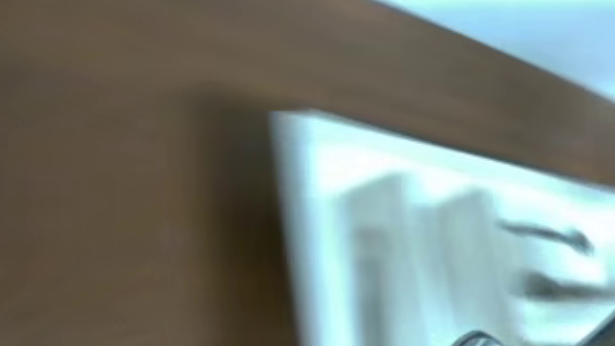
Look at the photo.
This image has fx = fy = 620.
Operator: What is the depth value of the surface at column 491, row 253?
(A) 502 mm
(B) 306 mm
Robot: A
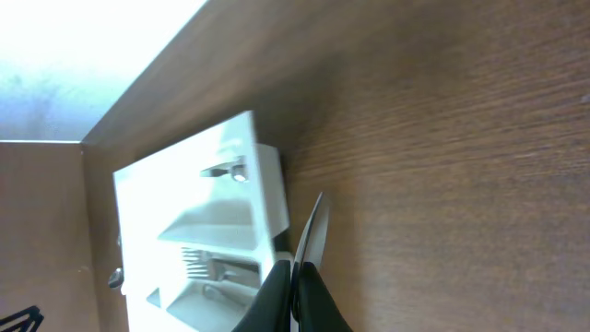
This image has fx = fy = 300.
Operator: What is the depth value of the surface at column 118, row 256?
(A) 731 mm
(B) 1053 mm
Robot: A
